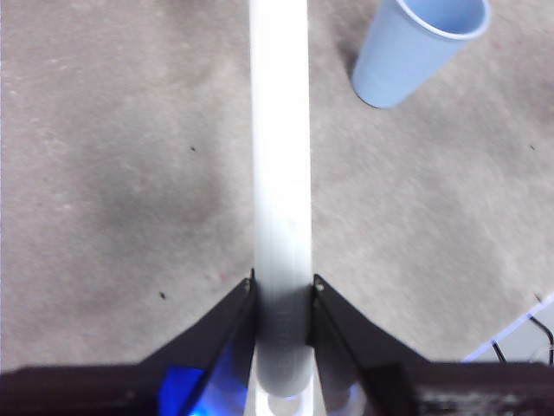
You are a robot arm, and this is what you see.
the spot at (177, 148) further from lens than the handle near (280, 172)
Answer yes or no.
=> yes
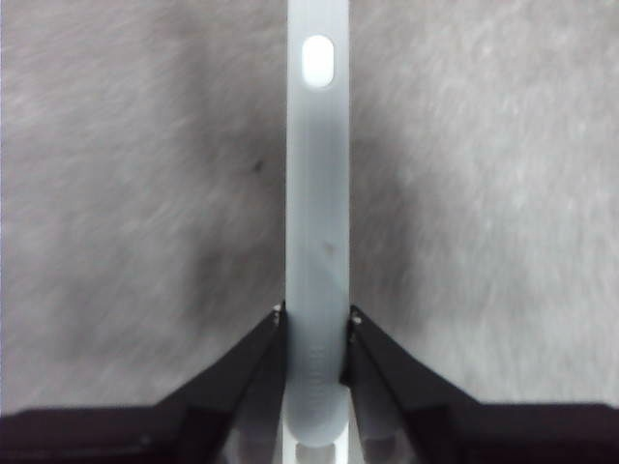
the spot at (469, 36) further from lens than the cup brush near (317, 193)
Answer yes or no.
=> yes
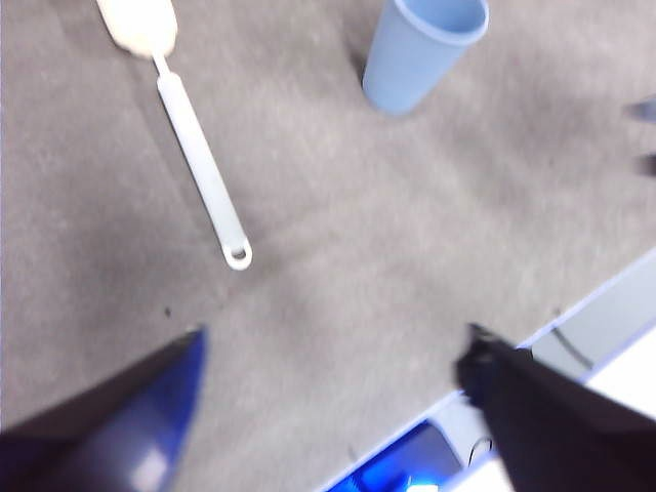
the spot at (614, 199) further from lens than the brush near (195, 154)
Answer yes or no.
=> yes
